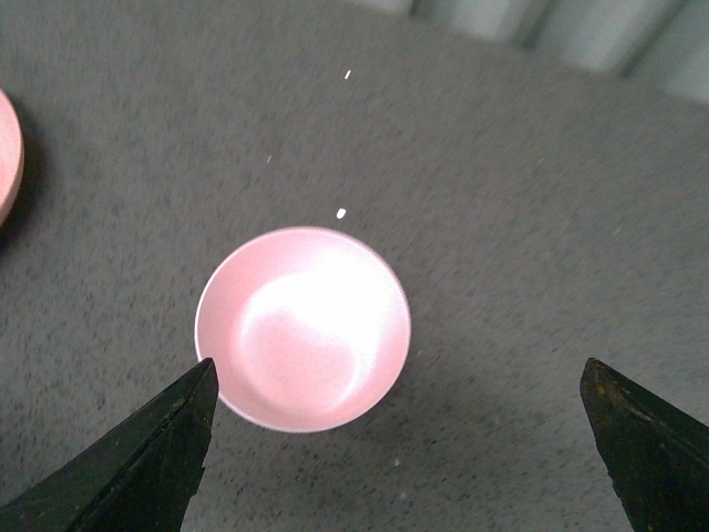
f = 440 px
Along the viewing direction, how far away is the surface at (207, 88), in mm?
389
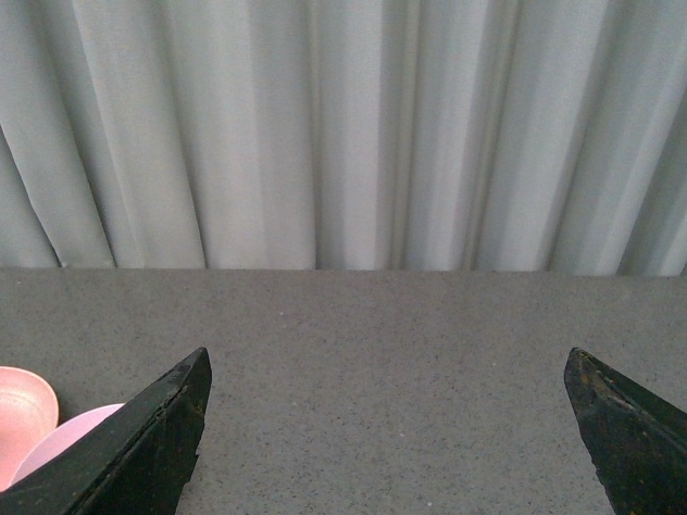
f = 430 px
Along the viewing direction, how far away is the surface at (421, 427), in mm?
435
